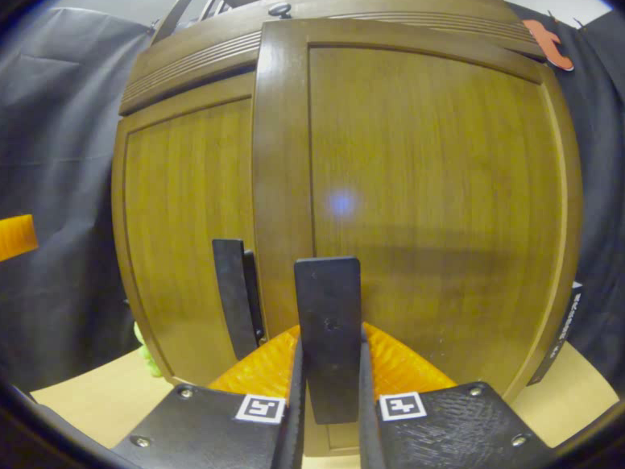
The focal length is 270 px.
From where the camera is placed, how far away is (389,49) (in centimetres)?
15.5

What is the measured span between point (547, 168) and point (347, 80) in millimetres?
198

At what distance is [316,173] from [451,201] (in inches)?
4.17

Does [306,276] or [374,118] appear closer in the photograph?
[306,276]

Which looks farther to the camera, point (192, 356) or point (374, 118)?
point (192, 356)

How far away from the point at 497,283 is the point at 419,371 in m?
0.147

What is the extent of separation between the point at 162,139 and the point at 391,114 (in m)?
0.249

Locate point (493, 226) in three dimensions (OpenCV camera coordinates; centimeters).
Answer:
(14.7, -0.6, 17.4)

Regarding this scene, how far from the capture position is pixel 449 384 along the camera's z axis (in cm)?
7.9

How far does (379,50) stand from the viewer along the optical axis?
0.156 metres

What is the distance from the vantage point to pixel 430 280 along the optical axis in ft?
0.616

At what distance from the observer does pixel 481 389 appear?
0.063m

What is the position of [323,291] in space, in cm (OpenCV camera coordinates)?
(0.5, 3.4, 13.3)

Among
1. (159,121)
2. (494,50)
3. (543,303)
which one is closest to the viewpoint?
(494,50)

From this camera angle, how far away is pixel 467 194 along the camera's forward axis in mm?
173

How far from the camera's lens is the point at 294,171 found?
0.575ft

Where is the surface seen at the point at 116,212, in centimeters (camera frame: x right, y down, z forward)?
(-27.2, -2.9, 28.0)

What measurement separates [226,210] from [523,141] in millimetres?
281

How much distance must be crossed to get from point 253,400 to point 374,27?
0.935 ft

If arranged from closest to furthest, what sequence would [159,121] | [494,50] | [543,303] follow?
[494,50], [543,303], [159,121]

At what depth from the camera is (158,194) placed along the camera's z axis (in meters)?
0.258

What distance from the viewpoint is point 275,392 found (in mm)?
86
